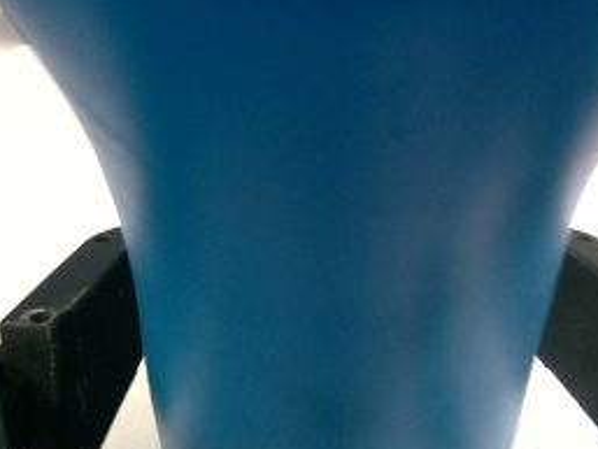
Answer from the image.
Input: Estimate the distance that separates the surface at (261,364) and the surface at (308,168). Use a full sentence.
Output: The surface at (261,364) and the surface at (308,168) are 2.7 cm apart.
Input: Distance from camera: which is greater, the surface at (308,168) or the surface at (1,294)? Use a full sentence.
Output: Between the surface at (308,168) and the surface at (1,294), the more distant from the lens is the surface at (1,294).
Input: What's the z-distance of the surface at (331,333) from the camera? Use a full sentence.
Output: The surface at (331,333) has a depth from the camera of 6.0 cm.
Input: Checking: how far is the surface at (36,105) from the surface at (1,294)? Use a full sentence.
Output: distance from the surface at (36,105) to the surface at (1,294) is roughly 15.7 cm
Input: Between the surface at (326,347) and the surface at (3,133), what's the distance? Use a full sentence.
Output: The distance from the surface at (326,347) to the surface at (3,133) is 28.0 cm.
